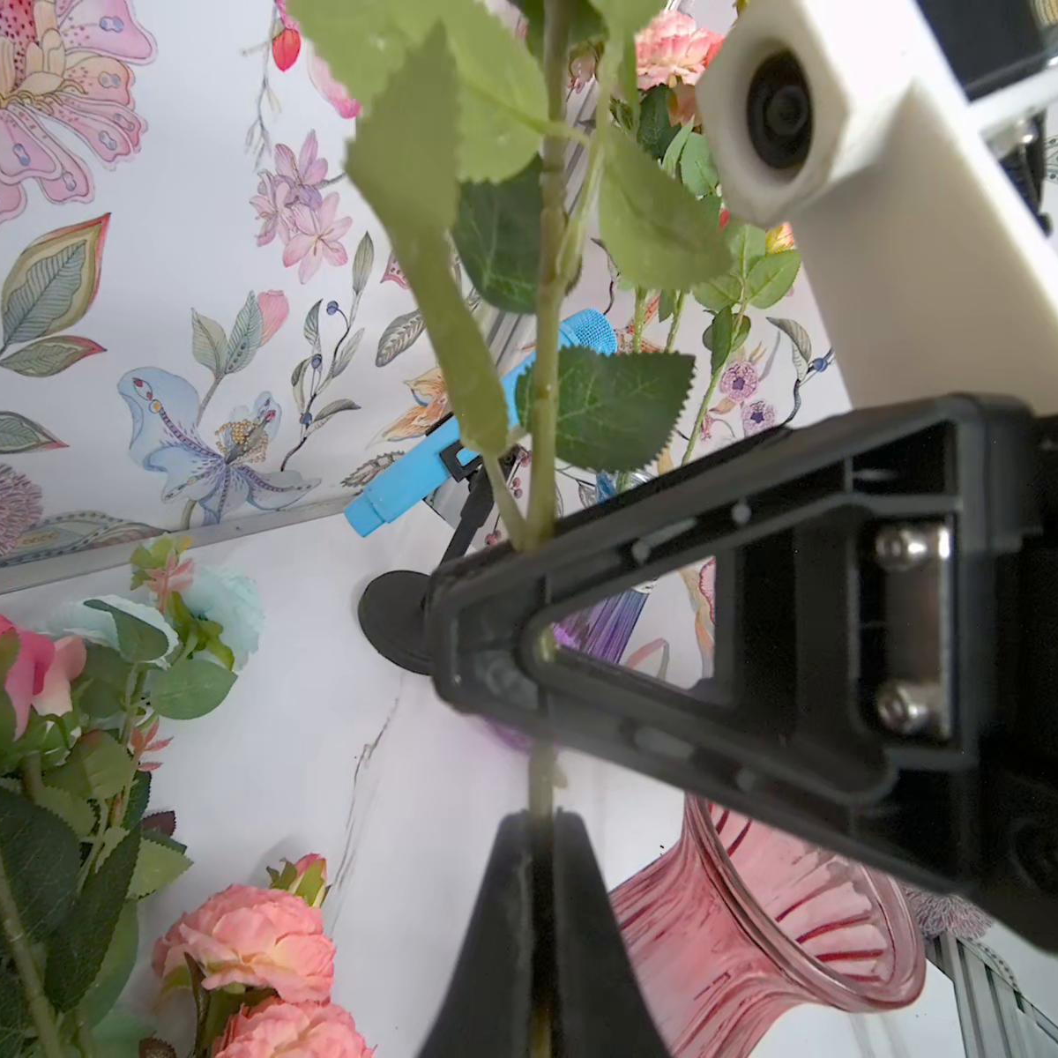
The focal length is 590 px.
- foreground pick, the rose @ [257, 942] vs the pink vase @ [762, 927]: the pink vase
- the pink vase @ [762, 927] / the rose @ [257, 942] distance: 19.8 centimeters
